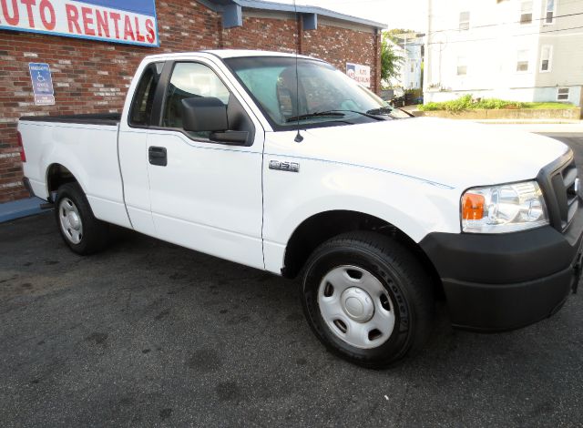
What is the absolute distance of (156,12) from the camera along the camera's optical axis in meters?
9.12

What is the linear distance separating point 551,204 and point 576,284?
1.71ft

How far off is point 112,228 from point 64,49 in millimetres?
3844

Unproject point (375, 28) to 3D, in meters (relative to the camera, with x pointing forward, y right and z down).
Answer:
(18.95, 3.49, -7.69)

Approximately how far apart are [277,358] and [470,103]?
25895 millimetres

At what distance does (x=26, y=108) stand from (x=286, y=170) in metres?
6.21

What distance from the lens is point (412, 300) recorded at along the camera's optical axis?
239cm

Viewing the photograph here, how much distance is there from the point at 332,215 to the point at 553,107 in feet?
83.9

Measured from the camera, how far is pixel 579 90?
85.9 feet

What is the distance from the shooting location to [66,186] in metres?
4.73

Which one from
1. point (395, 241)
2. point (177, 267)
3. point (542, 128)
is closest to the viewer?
point (395, 241)

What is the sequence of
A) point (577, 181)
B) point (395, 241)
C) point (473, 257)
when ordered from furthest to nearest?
1. point (577, 181)
2. point (395, 241)
3. point (473, 257)

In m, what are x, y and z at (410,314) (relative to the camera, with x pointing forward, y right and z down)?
(2.42, 0.63, 0.53)

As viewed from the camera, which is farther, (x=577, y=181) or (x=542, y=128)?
(x=542, y=128)

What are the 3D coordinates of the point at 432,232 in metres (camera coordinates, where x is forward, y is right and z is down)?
(2.25, 0.69, 0.09)

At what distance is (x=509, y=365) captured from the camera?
2717mm

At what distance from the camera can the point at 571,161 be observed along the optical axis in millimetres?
2990

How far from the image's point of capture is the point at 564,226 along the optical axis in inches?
94.4

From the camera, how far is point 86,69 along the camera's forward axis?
8.02m

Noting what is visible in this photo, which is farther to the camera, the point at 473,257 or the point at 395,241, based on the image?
the point at 395,241

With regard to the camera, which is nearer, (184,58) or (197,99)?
(197,99)

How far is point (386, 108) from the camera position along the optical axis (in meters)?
3.77

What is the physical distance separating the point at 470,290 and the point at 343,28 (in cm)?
1599
